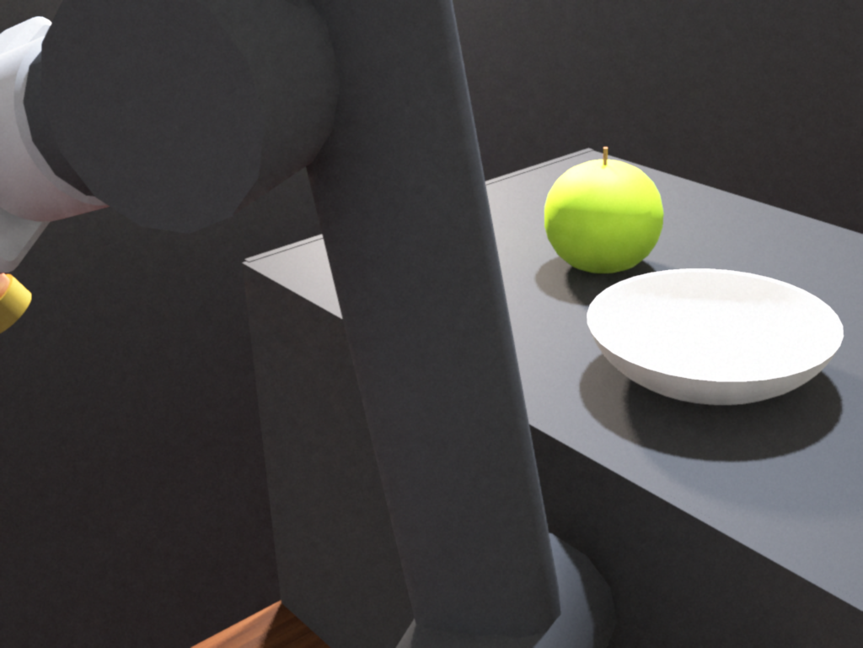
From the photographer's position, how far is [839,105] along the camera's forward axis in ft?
4.896

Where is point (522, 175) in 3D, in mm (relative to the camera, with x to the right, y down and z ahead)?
(66, -107, 860)

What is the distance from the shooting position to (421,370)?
0.432m

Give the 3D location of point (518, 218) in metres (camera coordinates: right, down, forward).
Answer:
(0.058, -0.070, 0.787)

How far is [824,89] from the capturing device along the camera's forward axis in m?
1.458

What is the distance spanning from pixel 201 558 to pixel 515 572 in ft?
2.110

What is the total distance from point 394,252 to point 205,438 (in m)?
0.641

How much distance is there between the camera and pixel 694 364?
0.593m

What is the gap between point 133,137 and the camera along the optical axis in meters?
0.373

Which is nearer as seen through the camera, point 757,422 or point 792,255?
point 757,422

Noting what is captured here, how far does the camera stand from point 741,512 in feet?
1.600

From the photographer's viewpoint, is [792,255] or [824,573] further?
[792,255]

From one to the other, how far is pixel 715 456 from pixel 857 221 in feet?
3.933

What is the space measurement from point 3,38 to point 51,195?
9.2cm

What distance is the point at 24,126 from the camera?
0.421 m

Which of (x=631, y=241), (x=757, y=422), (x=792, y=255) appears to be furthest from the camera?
(x=792, y=255)

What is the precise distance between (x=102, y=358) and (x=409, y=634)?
0.501 meters

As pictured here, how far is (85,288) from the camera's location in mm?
897

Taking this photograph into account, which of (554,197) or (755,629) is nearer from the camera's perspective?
(755,629)

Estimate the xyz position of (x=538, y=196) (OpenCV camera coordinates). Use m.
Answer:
(0.074, -0.088, 0.822)

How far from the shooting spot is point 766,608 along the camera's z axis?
18.51 inches

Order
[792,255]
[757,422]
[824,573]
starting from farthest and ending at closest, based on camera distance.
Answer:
[792,255]
[757,422]
[824,573]

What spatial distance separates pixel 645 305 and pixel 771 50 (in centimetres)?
84.3
